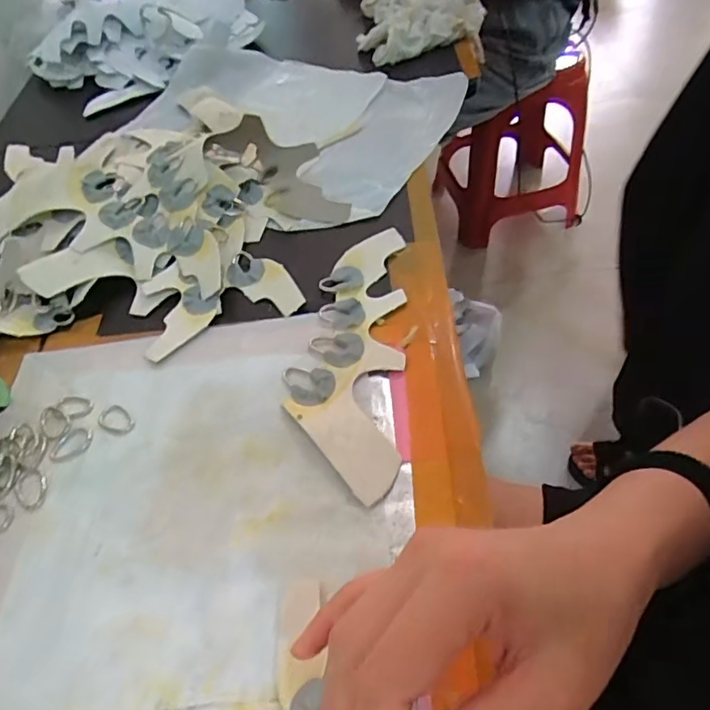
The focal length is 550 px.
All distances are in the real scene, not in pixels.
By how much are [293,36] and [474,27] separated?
441 mm

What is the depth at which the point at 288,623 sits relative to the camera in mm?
295

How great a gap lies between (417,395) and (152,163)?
1.124 ft

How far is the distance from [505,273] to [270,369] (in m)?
1.22

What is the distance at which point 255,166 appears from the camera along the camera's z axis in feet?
1.82

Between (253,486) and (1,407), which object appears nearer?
(253,486)

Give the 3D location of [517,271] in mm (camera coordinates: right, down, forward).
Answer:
(439, -227, 1498)

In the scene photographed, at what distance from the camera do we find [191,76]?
2.301ft

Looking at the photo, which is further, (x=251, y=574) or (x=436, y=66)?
(x=436, y=66)

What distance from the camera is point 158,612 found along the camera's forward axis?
0.31m

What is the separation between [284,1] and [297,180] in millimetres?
600

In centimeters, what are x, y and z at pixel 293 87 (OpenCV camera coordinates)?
(-8.0, -34.4, 71.3)

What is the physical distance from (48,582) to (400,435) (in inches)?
8.97

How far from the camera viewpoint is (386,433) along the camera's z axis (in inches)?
14.32

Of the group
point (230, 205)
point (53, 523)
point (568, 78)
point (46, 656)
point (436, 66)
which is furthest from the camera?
point (568, 78)

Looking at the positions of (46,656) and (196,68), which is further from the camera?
(196,68)

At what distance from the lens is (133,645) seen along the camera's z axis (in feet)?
0.98

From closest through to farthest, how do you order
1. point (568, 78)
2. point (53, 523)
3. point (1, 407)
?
1. point (53, 523)
2. point (1, 407)
3. point (568, 78)

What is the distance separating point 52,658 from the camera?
29.6cm

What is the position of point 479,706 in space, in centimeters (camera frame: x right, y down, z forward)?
(3.9, 11.1, 17.5)

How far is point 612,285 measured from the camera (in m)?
1.48

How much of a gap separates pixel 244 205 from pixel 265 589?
13.64 inches

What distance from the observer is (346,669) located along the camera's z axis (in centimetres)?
18.3
